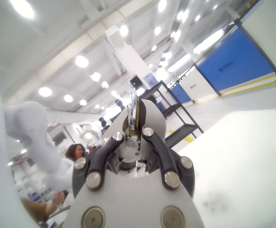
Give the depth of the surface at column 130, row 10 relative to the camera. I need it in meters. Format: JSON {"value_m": 2.51}
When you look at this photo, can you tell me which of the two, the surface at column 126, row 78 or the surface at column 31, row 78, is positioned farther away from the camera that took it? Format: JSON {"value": "surface at column 126, row 78"}
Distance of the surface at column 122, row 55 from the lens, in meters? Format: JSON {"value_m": 3.04}
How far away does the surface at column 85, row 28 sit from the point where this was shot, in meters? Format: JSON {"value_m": 2.47}
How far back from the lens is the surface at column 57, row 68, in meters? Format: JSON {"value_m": 2.55}
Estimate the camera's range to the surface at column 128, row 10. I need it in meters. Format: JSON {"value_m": 2.52}
